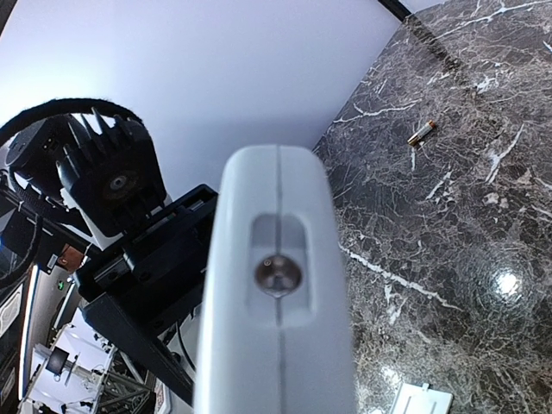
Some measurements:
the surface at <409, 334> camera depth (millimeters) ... 214
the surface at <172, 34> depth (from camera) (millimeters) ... 587
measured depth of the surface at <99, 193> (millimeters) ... 102
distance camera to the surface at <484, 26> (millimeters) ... 293
